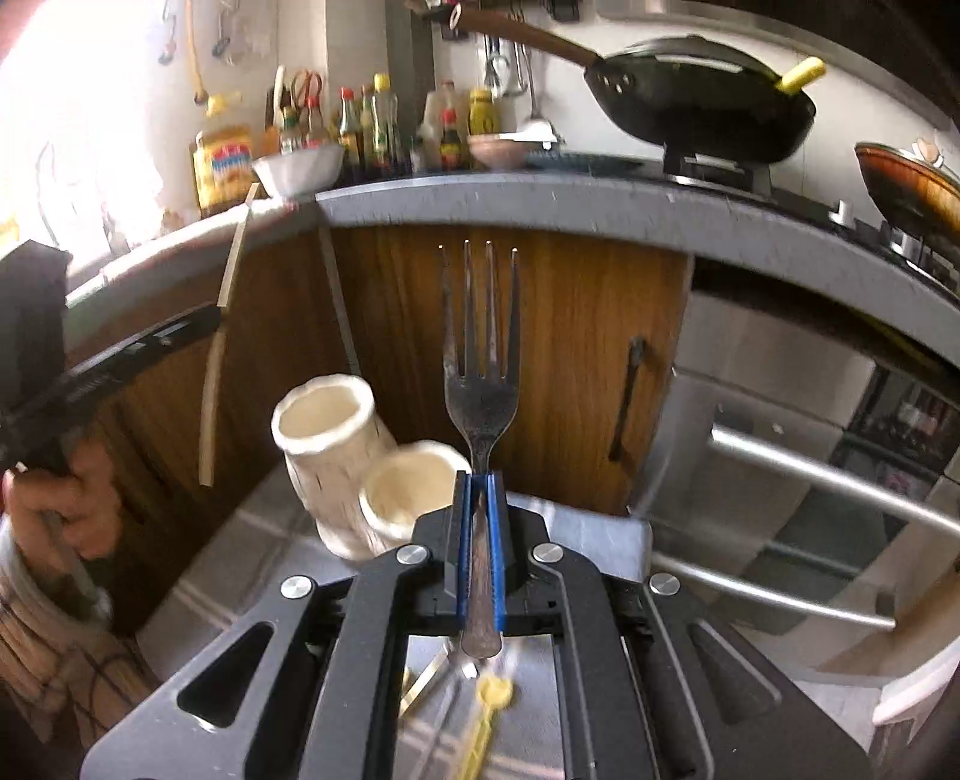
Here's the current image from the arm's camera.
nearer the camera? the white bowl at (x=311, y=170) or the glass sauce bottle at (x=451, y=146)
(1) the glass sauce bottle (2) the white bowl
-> (2)
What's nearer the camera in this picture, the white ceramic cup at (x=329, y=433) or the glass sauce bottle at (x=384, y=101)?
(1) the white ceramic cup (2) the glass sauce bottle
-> (1)
